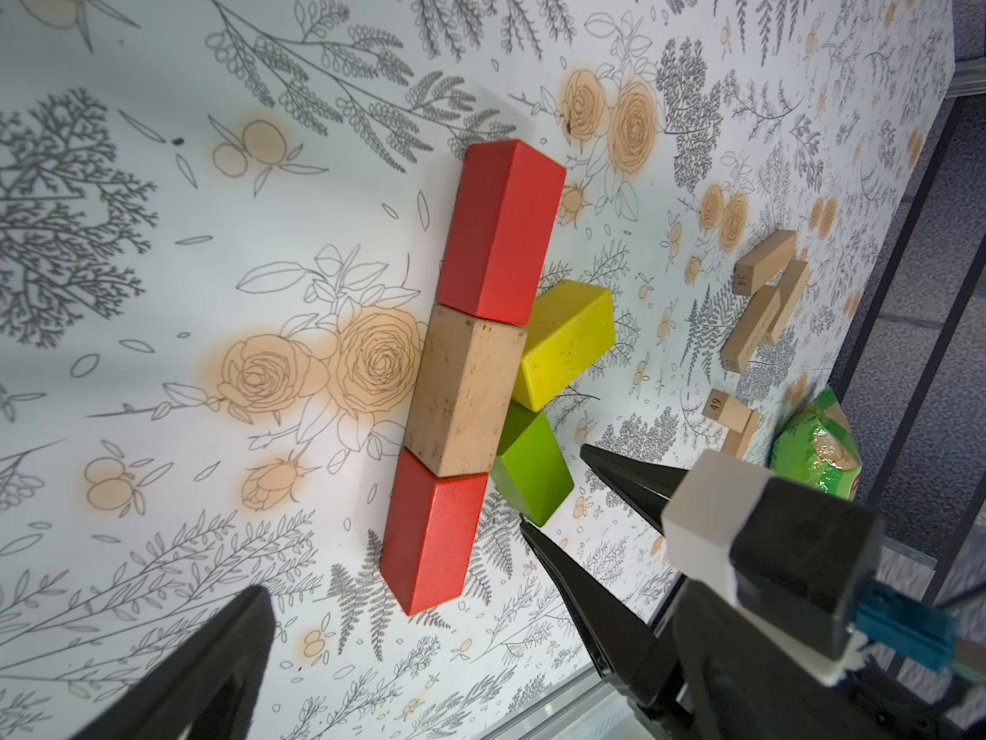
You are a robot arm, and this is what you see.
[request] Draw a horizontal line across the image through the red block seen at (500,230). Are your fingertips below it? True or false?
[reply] True.
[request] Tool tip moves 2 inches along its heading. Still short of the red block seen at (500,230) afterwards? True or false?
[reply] True.
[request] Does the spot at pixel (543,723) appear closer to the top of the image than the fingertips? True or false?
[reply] False.
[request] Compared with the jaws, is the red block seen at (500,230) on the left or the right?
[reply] Right.
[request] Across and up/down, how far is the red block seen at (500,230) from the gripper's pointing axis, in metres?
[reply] Right 0.012 metres; up 0.062 metres.
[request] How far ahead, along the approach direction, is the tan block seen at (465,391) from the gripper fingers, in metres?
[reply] 0.073 metres.
